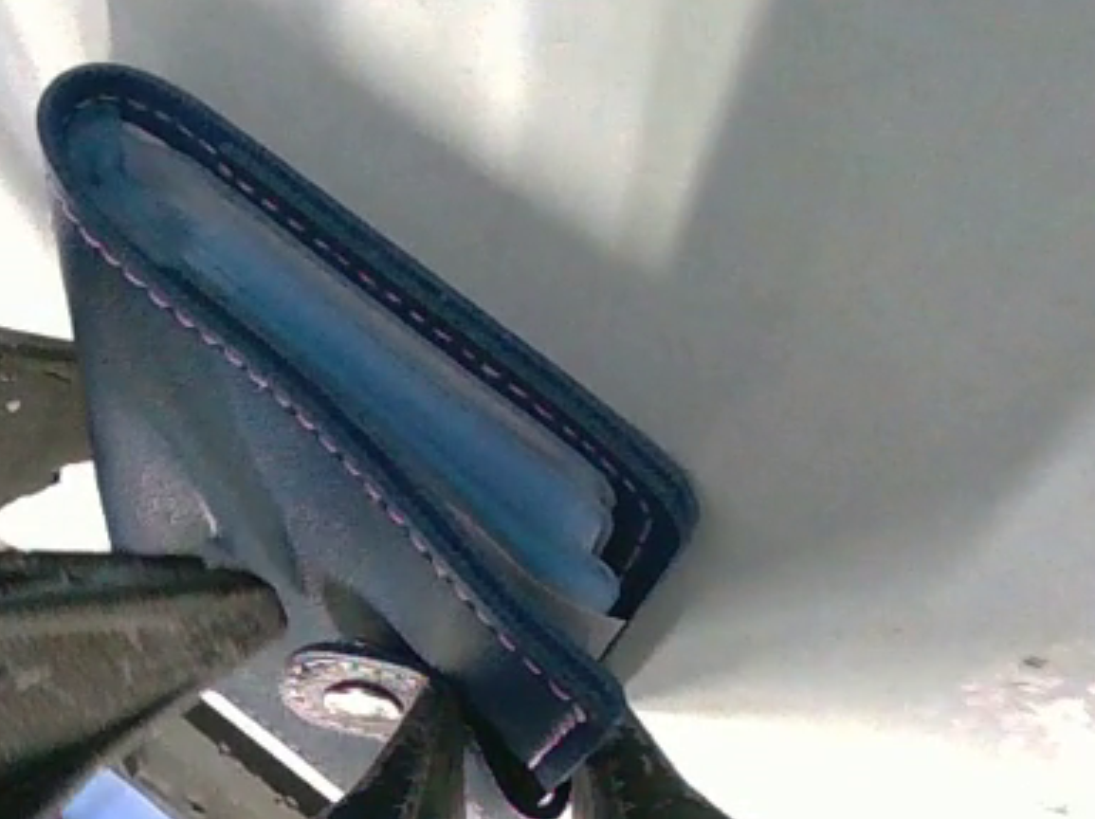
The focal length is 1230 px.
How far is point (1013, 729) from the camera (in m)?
0.106
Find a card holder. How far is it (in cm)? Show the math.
Pixel: (354, 447)
Edge pixels: (61, 253), (605, 652)
Size in the image = sqrt((605 - 61)^2 + (652 - 253)^2) = 675 px
Actual size: about 6.6 cm
Depth = focal length * actual size / size in the image = 1230 * 6.6 / 675 = 12.0 cm
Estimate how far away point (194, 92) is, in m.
0.116
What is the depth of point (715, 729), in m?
0.140
